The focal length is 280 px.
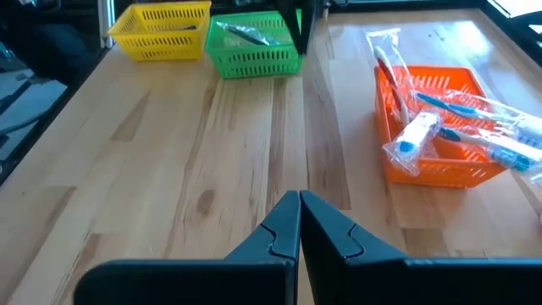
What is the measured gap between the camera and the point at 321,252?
7.3 centimetres

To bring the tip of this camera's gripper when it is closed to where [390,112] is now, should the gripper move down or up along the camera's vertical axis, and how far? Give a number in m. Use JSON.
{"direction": "up", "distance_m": 0.065}

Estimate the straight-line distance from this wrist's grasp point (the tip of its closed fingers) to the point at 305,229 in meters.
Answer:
0.02

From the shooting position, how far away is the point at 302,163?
1.056 ft

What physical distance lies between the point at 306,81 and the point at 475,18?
1.274 feet

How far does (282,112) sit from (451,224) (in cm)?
23.6

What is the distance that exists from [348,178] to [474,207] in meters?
0.13

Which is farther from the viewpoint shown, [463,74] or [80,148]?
[80,148]

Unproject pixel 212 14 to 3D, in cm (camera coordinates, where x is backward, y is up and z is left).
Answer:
(-58.8, 29.7, 13.6)

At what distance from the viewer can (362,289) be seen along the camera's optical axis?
0.05 metres

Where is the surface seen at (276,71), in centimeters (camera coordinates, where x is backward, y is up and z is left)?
(-43.0, 12.7, -0.1)

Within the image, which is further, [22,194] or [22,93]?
[22,93]

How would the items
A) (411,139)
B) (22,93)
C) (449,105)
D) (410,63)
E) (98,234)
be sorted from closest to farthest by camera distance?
(411,139)
(98,234)
(449,105)
(410,63)
(22,93)

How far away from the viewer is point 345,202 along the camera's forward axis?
28.5 centimetres

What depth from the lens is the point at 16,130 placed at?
1.182 ft

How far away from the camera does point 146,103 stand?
1.338 ft

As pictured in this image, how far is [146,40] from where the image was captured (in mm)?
452

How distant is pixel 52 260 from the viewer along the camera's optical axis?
26.0 centimetres

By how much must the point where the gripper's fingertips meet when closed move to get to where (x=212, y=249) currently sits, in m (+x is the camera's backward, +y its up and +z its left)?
(-0.151, -0.074, 0.071)

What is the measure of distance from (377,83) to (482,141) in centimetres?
12.8

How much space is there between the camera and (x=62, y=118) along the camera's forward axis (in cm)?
39.4

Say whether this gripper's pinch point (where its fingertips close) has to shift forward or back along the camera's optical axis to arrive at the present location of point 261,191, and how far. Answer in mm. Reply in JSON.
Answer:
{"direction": "forward", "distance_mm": 190}

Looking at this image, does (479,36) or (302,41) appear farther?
(479,36)

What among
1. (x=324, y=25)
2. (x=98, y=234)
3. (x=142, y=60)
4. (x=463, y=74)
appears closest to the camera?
(x=98, y=234)

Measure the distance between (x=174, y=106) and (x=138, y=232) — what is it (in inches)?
7.67

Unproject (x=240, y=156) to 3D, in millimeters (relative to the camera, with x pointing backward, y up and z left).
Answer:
(-333, -5, 43)

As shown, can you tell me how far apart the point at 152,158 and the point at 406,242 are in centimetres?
29.7
